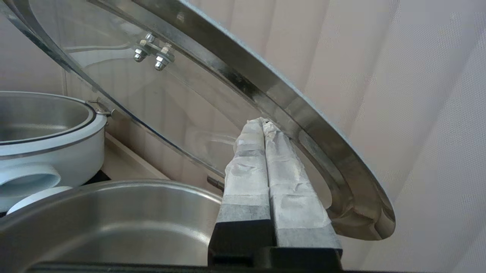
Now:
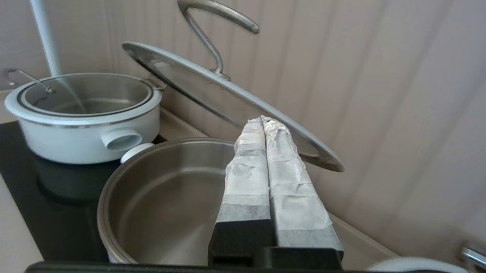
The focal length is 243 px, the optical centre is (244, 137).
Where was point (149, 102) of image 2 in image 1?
[86, 127]
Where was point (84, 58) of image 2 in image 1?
[18, 75]
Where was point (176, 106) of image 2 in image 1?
[131, 139]
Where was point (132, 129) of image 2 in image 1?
[48, 165]
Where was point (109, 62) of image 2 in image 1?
[53, 83]
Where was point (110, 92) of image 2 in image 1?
[41, 116]
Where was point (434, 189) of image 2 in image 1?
out of view
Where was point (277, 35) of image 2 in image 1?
[253, 41]
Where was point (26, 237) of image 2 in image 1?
out of view
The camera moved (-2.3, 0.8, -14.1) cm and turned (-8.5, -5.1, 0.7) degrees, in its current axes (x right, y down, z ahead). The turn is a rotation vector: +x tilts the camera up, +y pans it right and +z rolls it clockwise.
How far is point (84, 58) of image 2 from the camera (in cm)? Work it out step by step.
Same point in image 1: (18, 75)
Lens distortion: small
With the camera's turn undone = (18, 75) rotated by (8.5, 5.1, -0.7) degrees = (45, 44)
Disparity in x = 45 − 84 = -39 px
Pixels from centre = 45 − 244 = -199 px
Depth = (focal length × move right − pixels from centre × move ahead) / disparity = (243 × (-2.3) − (-199) × (-14.1)) / (-39) = (-558.9 − 2805.9) / (-39) = -3364.8 / (-39) = 86.3 cm
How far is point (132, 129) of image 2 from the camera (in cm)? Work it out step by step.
Same point in image 1: (48, 165)
Lens distortion: small
With the camera's turn undone = (48, 165) rotated by (8.5, 5.1, -0.7) degrees = (83, 130)
Disparity in x = 83 − 132 = -49 px
Pixels from centre = 83 − 244 = -161 px
Depth = (focal length × move right − pixels from centre × move ahead) / disparity = (243 × (-2.3) − (-161) × (-14.1)) / (-49) = (-558.9 − 2270.1) / (-49) = -2829 / (-49) = 57.7 cm
